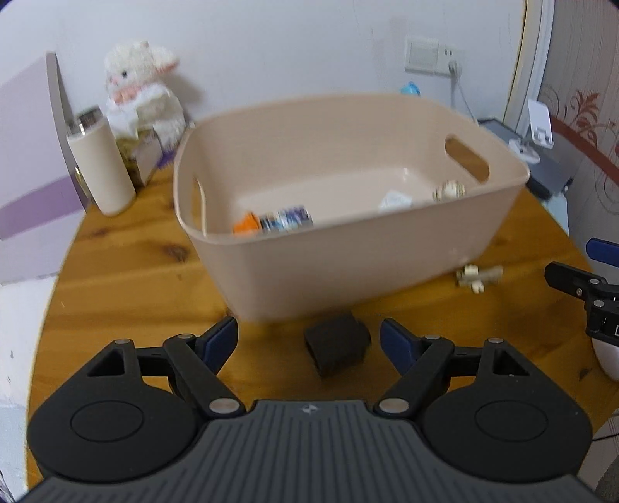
Is the separation between the surface at (407, 111) and the camera under 30 inches? Format: JSON
Answer: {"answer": true}
Guess how far the surface at (205, 263) is from the lens. Answer in inches. Format: JSON
Answer: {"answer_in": 6.8}
How much distance lies between the surface at (87, 213) and the surface at (313, 284), point to point? Answer in inches. Format: JSON
Answer: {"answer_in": 15.7}
Work out whether the surface at (313, 284) or the surface at (87, 213) is the more distant one. Format: JSON
Answer: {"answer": "surface at (87, 213)"}
